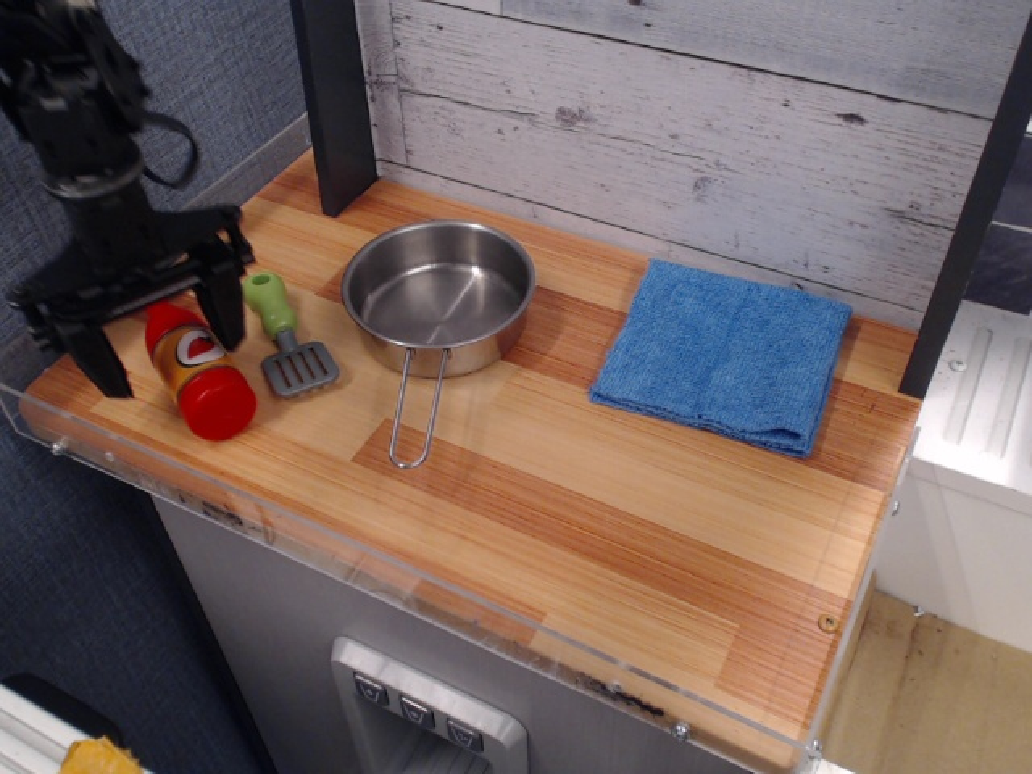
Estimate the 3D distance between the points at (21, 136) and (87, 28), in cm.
6.2
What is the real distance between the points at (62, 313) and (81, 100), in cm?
9.9
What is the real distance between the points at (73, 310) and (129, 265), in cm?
3.2
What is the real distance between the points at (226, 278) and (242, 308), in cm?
2.2
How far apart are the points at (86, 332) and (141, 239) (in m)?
0.048
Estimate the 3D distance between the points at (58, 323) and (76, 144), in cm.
8.3
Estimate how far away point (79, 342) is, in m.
0.420
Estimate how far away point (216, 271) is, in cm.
43.9
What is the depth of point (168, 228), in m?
0.434
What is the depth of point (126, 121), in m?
0.376
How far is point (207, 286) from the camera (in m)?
0.450
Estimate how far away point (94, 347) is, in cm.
42.5
